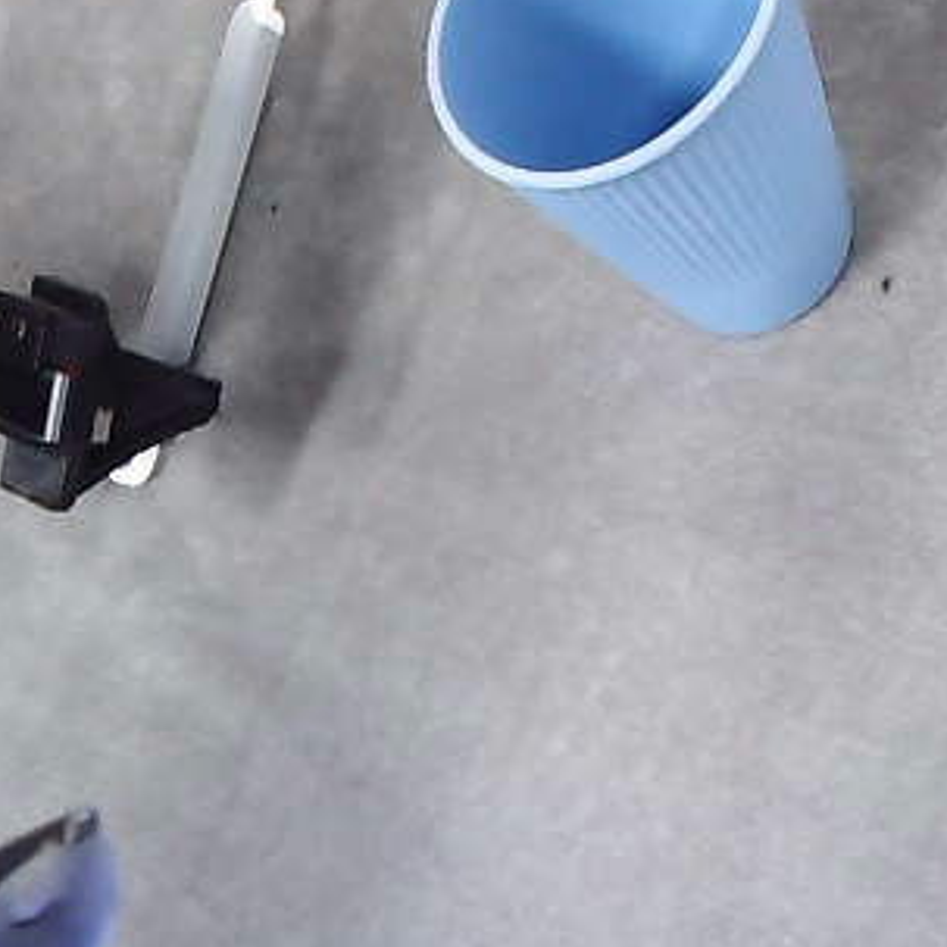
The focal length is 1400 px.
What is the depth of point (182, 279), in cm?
46.1
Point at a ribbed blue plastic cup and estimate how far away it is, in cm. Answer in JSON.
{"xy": [623, 67], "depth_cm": 36.2}
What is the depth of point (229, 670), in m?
0.43
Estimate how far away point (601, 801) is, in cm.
37.0
